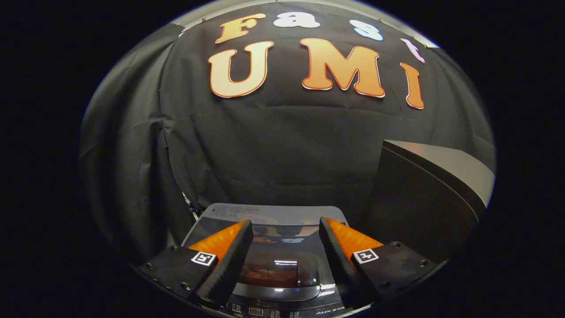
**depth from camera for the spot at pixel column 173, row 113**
The spot at pixel column 173, row 113 appears at a camera distance of 0.506 m.

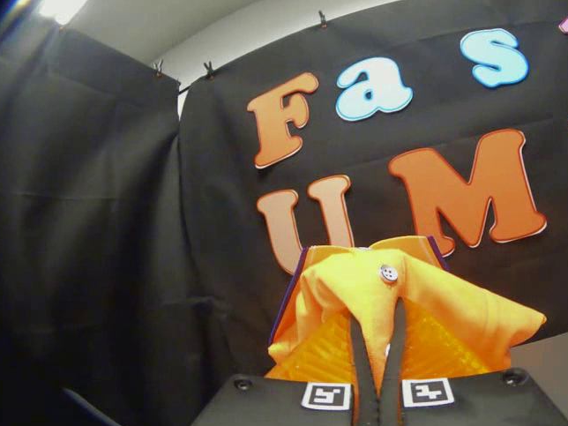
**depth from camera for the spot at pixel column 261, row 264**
The spot at pixel column 261, row 264 appears at a camera distance of 0.940 m.

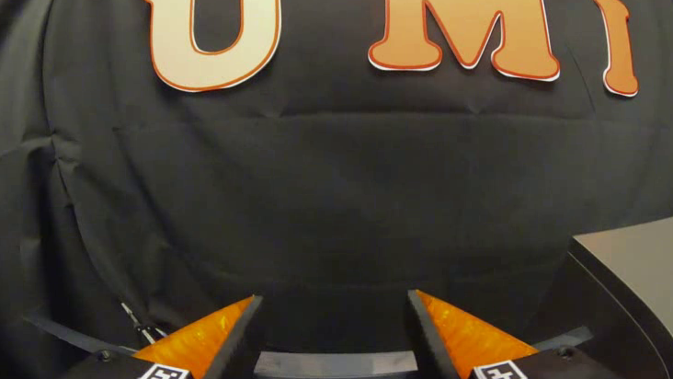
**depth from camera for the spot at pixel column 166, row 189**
The spot at pixel column 166, row 189 appears at a camera distance of 0.535 m.

